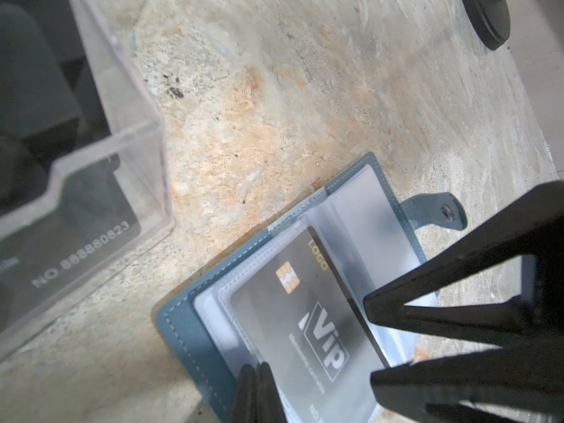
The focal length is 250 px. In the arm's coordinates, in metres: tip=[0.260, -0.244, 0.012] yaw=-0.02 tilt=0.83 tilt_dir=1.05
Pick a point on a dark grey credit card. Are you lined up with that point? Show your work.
Dark grey credit card: at (300, 322)
Where the gripper would land if lowered vertically: (240, 372)
Gap right in the image ≈ 0.023 m
Gap up in the image ≈ 0.017 m
Image right, in the arm's axes = (cos(yaw), sin(yaw)) = (cos(-0.02), sin(-0.02)) = (1.000, -0.020)
Image up, in the arm's axes = (-sin(yaw), cos(yaw)) = (0.020, 1.000)
Move = gap right × image right + gap up × image up = 0.023 × (1.000, -0.020) + 0.017 × (0.020, 1.000) = (0.023, 0.017) m
New position = tip + move = (0.260, -0.244) + (0.023, 0.017) = (0.283, -0.227) m
Distance to move = √(0.023² + 0.017²) = 0.029 m
Lined up (within 0.02 m)? 0.029 ≥ 0.02, so no
